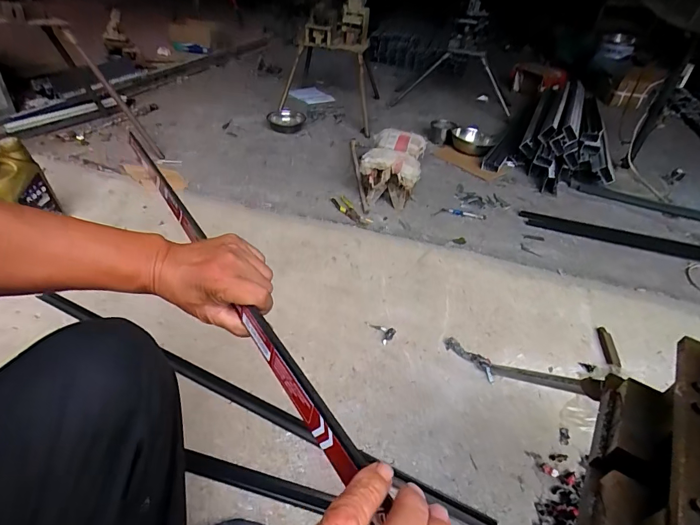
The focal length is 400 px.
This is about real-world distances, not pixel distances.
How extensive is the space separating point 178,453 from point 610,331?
3.496ft

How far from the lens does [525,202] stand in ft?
5.605

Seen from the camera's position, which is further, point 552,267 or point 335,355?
point 552,267

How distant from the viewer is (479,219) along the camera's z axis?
1547 millimetres

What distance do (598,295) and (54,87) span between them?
2.725 m

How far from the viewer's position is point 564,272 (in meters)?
1.284

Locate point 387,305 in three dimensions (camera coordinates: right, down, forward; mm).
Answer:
(102, 118, 1090)

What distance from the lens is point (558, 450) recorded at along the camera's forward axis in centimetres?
82.8

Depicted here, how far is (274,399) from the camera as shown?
88.4cm

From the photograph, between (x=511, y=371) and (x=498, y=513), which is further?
(x=511, y=371)

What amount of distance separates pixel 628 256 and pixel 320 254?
111.3 cm

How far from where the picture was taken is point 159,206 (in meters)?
1.472

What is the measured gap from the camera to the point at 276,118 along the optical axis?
2.199 metres

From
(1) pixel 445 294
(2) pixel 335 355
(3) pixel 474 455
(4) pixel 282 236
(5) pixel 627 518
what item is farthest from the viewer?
(4) pixel 282 236

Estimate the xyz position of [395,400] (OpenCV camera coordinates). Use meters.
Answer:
(0.099, 0.304, 0.877)

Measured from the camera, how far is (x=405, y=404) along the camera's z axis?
0.873 metres

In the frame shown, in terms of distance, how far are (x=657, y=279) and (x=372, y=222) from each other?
0.980m

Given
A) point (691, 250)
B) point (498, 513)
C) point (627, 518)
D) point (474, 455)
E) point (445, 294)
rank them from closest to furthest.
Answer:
point (627, 518) → point (498, 513) → point (474, 455) → point (445, 294) → point (691, 250)

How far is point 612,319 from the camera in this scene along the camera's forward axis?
108.8 cm

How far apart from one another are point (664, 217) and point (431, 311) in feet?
4.241

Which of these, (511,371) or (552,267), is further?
(552,267)

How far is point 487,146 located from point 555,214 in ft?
1.736

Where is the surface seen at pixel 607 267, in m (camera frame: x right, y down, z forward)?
(0.862, 0.018, 1.335)
